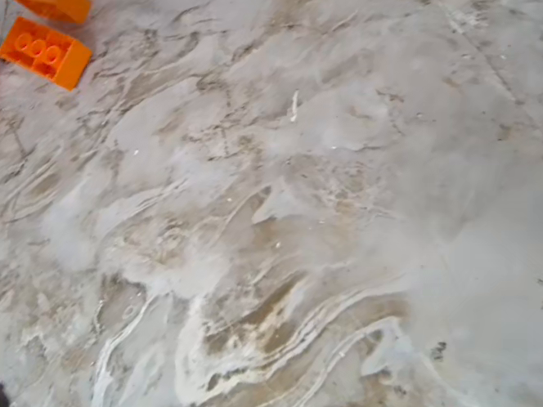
sensor-to-surface at column 199, row 256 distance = 13 inches.
the surface at column 333, row 86 distance to camera = 13 inches.
farther object (the surface at column 100, row 198 | the surface at column 359, row 255) = The surface at column 100, row 198.
closer: the surface at column 357, row 36 or the surface at column 87, row 5 = The surface at column 357, row 36.
Euclidean the surface at column 199, row 256–the surface at column 359, row 255 = 4 inches.
the surface at column 500, row 198 observed depth = 11 inches.
